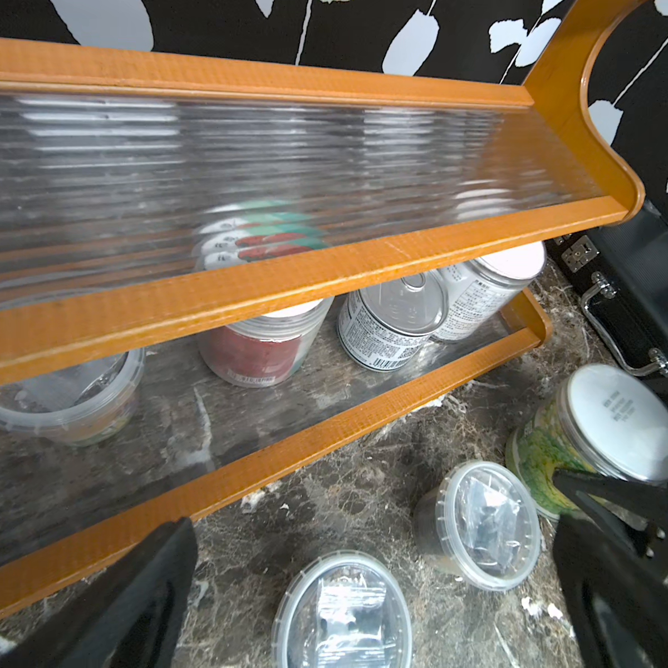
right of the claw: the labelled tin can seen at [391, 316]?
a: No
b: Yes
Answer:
b
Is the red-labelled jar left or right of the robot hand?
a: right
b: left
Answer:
b
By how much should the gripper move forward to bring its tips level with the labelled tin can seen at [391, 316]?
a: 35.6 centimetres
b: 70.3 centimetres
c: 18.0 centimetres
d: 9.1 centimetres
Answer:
c
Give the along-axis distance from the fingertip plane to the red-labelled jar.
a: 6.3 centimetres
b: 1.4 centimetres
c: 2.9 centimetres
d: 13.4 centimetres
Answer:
d
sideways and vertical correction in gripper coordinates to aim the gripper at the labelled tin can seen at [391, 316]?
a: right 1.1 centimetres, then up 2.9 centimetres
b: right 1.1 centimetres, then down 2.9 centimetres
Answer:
b
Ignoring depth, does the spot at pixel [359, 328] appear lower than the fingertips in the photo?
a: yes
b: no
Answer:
b
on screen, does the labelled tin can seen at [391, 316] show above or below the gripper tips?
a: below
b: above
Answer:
b
